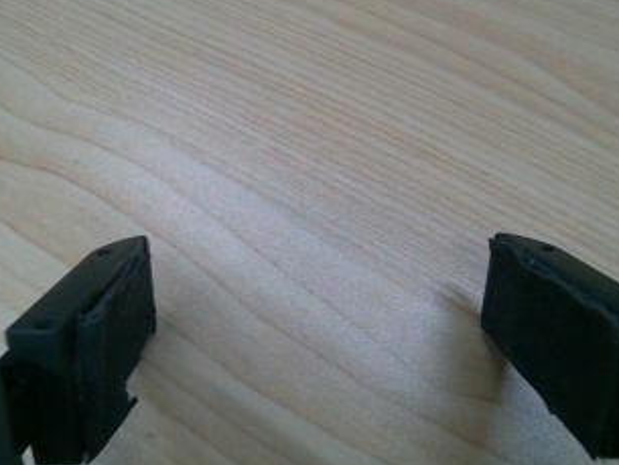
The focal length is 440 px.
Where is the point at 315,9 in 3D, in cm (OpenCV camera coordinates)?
(0.2, -8.1, 15.9)

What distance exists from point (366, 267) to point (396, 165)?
34 millimetres

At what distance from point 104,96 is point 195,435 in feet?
0.340

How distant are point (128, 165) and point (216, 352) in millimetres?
60

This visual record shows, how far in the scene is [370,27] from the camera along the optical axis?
156mm

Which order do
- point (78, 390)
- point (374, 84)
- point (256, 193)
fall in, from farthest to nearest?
point (374, 84) > point (256, 193) > point (78, 390)

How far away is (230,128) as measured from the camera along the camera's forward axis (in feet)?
0.426

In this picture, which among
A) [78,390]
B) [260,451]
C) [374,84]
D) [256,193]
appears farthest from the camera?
[374,84]

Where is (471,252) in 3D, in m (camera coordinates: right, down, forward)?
(0.041, 0.005, 0.115)

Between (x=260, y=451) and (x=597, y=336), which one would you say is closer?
(x=597, y=336)

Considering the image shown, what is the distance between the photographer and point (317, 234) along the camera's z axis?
4.52 inches

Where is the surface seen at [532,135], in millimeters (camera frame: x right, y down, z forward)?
(66, -29, 135)

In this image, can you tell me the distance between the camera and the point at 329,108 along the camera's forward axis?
0.446 feet

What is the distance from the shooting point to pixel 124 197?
0.116 m

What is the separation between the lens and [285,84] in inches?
5.51

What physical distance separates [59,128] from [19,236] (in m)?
0.037

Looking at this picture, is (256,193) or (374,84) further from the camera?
(374,84)

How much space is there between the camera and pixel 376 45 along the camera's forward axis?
5.95 inches

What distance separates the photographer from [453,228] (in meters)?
0.118

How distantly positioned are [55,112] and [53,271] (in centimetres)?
5.4

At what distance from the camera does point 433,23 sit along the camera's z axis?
0.518 feet

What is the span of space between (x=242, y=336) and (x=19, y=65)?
11.9 cm

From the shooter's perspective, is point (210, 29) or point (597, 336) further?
point (210, 29)
